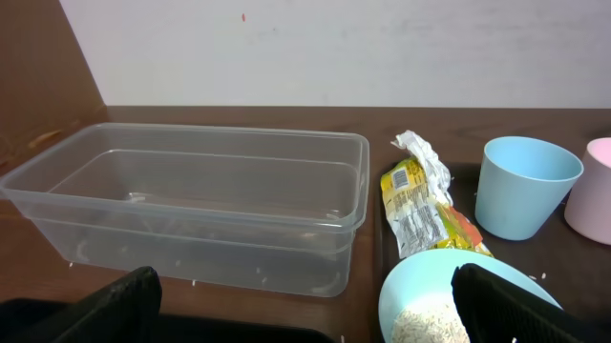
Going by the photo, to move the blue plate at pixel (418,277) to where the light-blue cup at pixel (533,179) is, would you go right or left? right
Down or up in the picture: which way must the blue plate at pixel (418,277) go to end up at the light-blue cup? up
